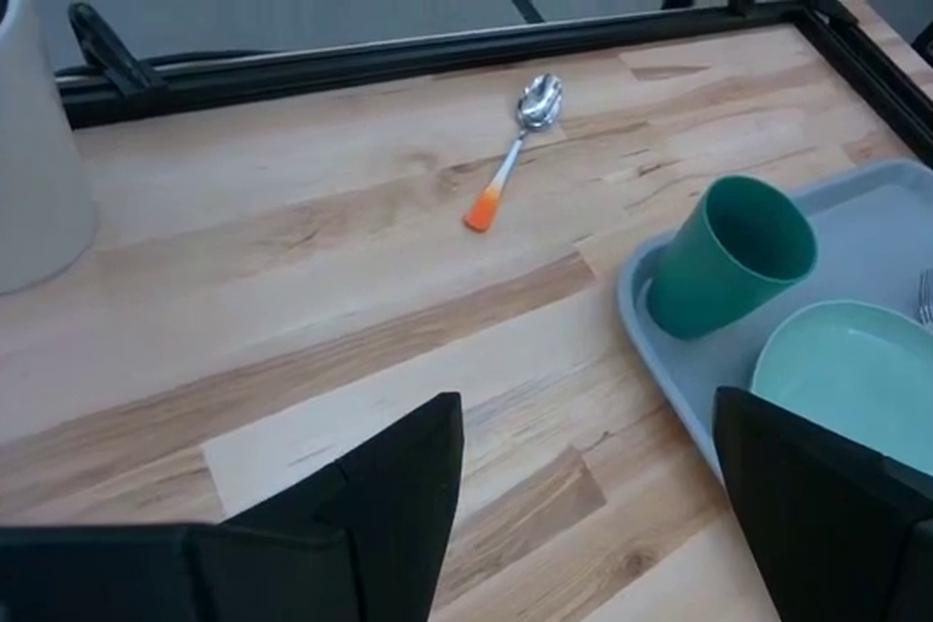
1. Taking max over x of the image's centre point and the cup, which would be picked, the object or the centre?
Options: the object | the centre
the object
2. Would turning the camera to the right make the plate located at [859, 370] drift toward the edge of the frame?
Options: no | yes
no
